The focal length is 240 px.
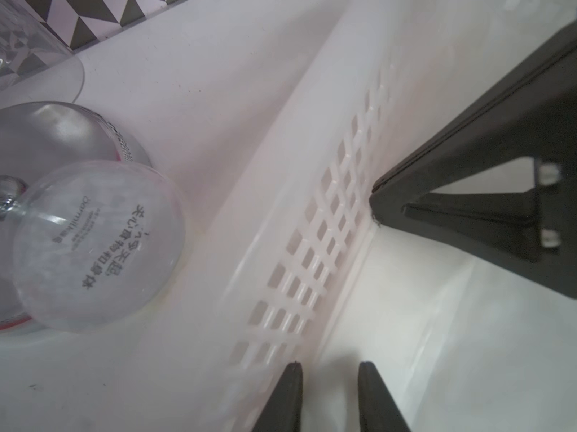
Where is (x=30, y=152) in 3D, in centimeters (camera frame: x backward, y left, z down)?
(-16.7, 16.1, -3.7)

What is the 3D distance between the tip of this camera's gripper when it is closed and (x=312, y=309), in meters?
0.029

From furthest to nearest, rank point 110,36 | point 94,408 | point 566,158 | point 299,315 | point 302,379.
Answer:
point 110,36, point 94,408, point 299,315, point 302,379, point 566,158

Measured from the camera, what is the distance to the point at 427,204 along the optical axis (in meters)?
0.107

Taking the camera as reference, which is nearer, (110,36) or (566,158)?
(566,158)

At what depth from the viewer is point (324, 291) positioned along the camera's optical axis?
0.409 ft

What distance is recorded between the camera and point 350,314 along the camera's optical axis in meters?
0.131

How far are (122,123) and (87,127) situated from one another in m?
0.037

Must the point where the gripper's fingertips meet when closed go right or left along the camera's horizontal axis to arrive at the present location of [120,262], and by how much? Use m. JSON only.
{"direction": "left", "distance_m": 0.077}

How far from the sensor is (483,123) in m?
0.071

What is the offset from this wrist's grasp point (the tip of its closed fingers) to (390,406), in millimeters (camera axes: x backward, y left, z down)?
(30, -20, -3)

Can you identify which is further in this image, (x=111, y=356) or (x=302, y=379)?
(x=111, y=356)

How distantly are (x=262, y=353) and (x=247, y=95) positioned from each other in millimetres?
188

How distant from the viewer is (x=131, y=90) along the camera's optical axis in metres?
0.223

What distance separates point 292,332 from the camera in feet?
0.365

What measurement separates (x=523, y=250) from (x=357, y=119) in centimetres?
7.5

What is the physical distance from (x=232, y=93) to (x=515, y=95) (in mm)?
196

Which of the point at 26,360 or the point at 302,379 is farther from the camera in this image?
the point at 26,360

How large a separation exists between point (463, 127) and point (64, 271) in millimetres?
160

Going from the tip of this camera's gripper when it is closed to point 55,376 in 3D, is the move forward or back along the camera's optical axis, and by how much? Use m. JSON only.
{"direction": "forward", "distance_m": 0.055}

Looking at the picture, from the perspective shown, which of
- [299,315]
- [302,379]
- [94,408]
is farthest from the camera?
[94,408]

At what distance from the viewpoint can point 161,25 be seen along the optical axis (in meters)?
0.250

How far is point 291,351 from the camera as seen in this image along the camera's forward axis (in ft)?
0.376

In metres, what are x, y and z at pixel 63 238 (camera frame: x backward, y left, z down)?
(-0.109, 0.094, 0.009)

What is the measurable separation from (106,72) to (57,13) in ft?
0.179

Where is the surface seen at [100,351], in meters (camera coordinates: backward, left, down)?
(-0.150, 0.110, 0.075)

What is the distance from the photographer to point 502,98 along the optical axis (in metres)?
0.068
